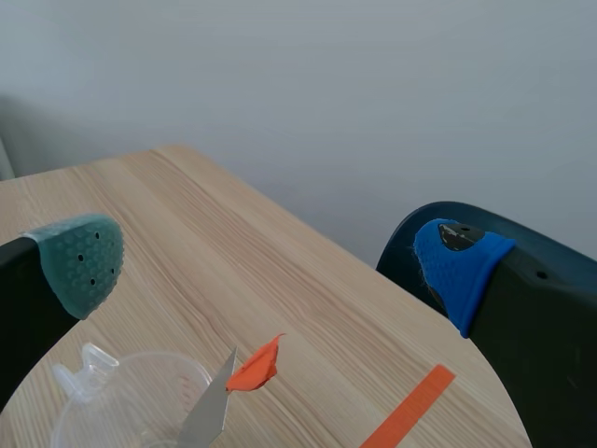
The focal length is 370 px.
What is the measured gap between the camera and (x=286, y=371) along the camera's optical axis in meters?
0.356

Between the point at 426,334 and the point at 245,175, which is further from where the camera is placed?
the point at 245,175

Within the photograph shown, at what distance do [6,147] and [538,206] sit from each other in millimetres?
1547

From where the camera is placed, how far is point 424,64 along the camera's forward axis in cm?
85.9

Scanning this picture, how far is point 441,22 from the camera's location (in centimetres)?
79.9

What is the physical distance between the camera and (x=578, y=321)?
2.54 inches

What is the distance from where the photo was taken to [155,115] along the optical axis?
98.1cm

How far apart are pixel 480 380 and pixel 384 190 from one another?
2.467ft

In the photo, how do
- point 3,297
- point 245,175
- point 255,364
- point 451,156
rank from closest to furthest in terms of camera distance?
point 3,297, point 255,364, point 451,156, point 245,175

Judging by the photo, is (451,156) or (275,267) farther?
(451,156)

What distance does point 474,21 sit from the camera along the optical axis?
0.786 metres

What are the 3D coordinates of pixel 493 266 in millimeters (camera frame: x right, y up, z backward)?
(45, -11, -87)

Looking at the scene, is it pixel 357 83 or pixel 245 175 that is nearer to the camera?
pixel 357 83

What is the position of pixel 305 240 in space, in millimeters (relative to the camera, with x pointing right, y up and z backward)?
(2, -27, -536)

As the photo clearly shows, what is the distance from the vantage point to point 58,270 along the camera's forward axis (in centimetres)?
8.5

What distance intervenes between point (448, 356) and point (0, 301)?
1.305ft

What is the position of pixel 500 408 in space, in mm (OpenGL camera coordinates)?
(184, -175, -338)

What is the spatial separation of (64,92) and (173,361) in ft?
3.173

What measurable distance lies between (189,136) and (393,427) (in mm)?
905

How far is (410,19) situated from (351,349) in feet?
2.445

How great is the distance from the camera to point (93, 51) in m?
0.878

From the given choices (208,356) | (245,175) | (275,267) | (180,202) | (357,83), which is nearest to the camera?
(208,356)

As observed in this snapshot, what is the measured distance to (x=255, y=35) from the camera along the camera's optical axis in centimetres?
85.8
